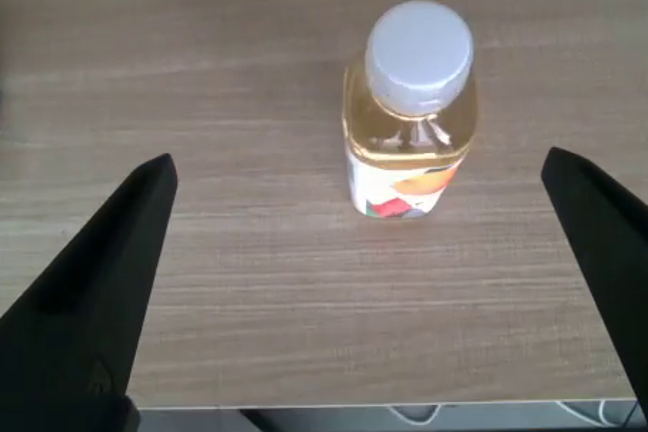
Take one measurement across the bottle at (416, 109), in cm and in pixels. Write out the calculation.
True span ≈ 6.2 cm
Edge pixels: (342, 109), (477, 109)
Span in the image = 477 - 342 = 135 px
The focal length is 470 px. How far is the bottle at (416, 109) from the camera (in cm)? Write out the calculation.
Distance from the camera = focal length * true span / span in the image = 470 * 6.2 / 135 = 21.6 cm
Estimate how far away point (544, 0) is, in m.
0.384
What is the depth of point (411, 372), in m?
0.314
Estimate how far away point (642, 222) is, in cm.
8.6
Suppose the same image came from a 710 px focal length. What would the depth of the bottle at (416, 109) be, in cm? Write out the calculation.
Distance from the camera = focal length * true span / span in the image = 710 * 6.2 / 135 = 32.6 cm
